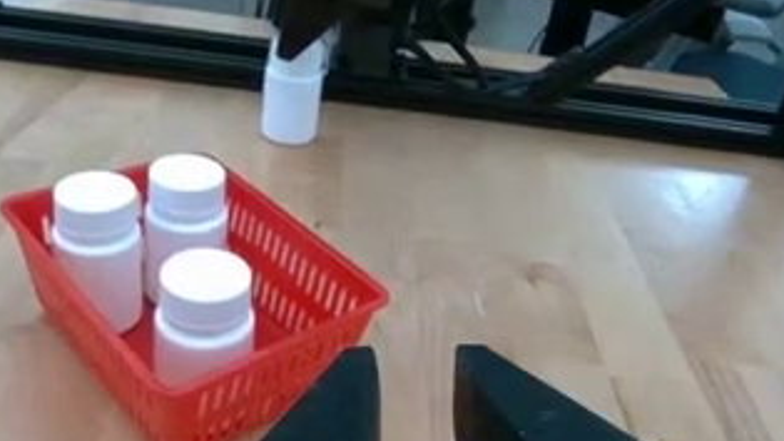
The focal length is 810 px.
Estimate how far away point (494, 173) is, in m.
0.582
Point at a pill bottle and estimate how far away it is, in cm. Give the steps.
Location: (98, 247)
Endpoints: (56, 252), (143, 252)
Apparent size = 143 − 56 = 87 px
True size ≈ 3.8 cm
Distance = focal length × true size / apparent size = 810 × 3.8 / 87 = 35.4 cm
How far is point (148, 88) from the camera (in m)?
0.636
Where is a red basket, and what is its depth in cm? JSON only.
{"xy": [319, 297], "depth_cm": 37.9}
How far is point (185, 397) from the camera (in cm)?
29.6
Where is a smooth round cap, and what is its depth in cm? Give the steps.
Location: (93, 198)
Endpoints: (56, 208), (138, 208)
Apparent size = 138 − 56 = 82 px
True size ≈ 3.5 cm
Distance = focal length × true size / apparent size = 810 × 3.5 / 82 = 34.6 cm
